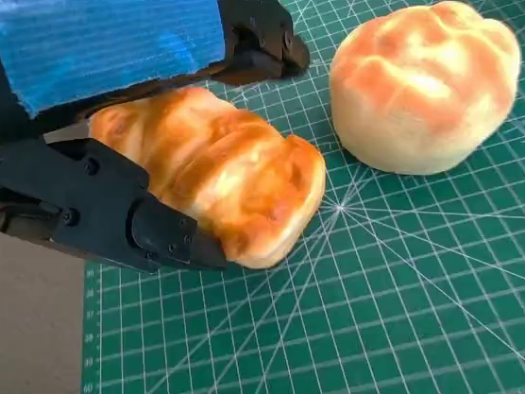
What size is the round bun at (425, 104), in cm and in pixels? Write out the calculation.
Physical span ≈ 6.9 cm
Opposite edges: (425, 6), (425, 175)
Span in pixels = 175 - 6 = 169 px
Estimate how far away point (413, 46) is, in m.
0.138
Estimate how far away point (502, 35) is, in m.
0.140
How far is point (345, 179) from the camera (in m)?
0.169
